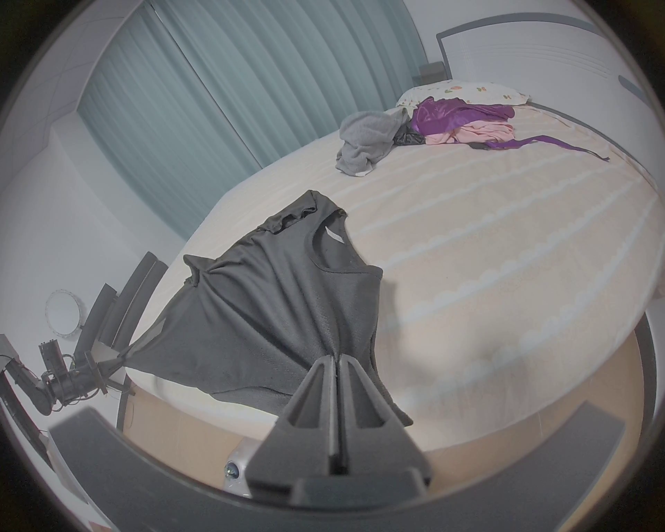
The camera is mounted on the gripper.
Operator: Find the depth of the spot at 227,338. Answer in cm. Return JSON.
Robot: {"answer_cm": 23.1}
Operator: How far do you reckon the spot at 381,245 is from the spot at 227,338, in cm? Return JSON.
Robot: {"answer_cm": 26.2}
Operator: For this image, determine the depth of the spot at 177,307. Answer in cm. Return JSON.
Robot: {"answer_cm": 38.4}
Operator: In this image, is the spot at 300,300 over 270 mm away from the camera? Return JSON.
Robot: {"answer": false}
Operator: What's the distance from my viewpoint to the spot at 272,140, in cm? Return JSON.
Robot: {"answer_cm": 130.9}
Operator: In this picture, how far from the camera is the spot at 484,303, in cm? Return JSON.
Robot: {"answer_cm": 14.0}
